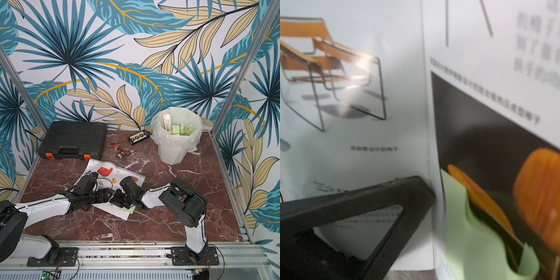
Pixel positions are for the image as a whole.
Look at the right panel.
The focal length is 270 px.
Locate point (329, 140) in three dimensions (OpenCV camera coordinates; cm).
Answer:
(-3.5, 0.1, 13.2)

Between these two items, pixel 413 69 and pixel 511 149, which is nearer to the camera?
pixel 511 149

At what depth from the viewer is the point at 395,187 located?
131 mm

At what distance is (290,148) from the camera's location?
0.142 metres

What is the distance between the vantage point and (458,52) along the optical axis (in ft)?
0.262

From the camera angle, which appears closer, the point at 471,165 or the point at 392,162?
the point at 471,165

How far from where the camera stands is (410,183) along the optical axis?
0.427 ft

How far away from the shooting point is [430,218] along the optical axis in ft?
0.471

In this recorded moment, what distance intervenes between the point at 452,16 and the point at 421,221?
0.301 feet

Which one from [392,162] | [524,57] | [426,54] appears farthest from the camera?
[392,162]

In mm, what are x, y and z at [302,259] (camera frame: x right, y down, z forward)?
(-52, 53, 146)

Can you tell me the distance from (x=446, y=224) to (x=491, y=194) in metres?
0.049

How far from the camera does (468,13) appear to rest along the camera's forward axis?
71mm

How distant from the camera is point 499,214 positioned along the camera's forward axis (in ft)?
0.269

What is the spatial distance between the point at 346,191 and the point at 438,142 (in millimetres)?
55

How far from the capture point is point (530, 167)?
0.205ft

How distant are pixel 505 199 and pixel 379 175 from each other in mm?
72
